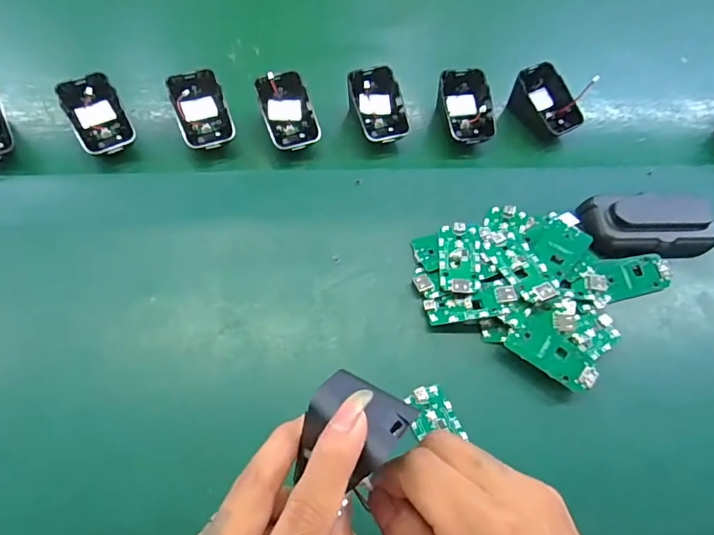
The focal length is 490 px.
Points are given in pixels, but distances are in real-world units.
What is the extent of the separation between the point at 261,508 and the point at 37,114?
412 millimetres

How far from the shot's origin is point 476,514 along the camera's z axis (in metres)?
0.182

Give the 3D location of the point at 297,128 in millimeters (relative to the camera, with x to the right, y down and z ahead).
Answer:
(-53, -124, 432)

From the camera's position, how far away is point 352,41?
2.452 ft

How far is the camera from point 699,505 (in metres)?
0.345

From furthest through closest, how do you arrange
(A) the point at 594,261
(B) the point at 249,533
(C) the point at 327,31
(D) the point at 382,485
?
(C) the point at 327,31
(A) the point at 594,261
(D) the point at 382,485
(B) the point at 249,533

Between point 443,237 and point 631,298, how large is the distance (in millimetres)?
154

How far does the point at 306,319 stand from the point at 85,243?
0.186 meters

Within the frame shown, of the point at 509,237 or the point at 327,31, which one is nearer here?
the point at 509,237

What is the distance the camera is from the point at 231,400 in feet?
1.074

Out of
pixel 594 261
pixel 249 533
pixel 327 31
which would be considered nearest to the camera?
pixel 249 533

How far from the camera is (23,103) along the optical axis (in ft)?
1.409

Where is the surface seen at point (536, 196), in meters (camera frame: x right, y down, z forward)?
(0.154, -0.062, 0.433)

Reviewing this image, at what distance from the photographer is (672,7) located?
29.98 inches

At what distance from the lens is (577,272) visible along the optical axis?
38.0cm

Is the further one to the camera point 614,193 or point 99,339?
point 614,193

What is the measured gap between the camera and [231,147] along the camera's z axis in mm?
433

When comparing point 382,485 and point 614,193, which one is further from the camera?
point 614,193

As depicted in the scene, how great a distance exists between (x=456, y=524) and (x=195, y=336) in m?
0.220

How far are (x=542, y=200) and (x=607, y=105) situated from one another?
6.64 inches

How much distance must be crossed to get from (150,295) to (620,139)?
0.456 m

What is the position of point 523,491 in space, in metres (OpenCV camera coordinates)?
(0.065, 0.088, 0.197)

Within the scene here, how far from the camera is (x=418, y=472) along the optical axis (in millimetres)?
203
